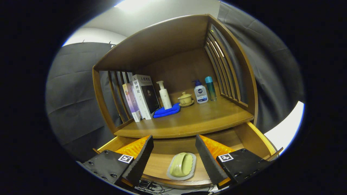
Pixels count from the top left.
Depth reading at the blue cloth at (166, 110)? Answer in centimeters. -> 42.3
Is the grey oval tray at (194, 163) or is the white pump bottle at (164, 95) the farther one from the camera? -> white pump bottle
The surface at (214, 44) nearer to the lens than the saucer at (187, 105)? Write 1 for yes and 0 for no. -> 1
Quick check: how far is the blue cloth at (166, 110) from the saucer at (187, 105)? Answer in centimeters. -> 11.5
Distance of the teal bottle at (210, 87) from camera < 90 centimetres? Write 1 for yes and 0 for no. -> 1
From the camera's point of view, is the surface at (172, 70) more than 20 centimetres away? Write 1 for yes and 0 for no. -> 1
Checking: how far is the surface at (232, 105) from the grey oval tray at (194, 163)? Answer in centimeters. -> 26.0
